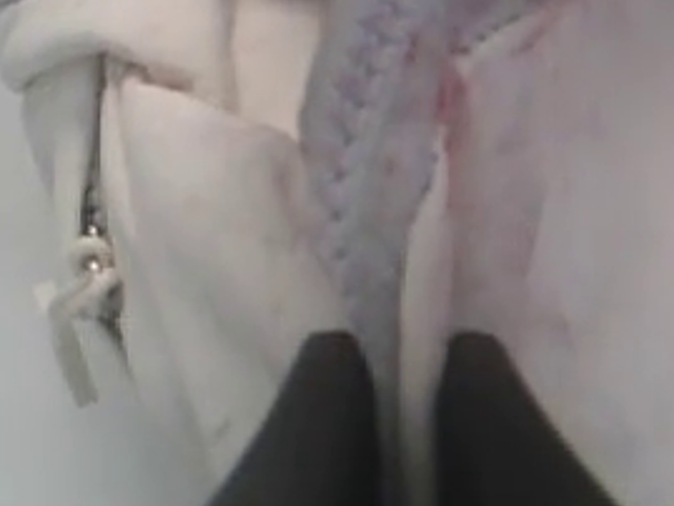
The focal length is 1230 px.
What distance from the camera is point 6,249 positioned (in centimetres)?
28.7

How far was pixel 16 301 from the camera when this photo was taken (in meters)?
0.285

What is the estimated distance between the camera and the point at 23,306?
0.285 metres

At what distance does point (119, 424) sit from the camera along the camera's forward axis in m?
0.282

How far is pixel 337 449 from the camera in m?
0.096

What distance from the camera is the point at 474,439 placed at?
0.096 meters

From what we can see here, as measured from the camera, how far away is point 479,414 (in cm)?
10.0

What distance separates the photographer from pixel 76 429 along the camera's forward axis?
28.2cm

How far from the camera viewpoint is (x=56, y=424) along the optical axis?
0.282 meters
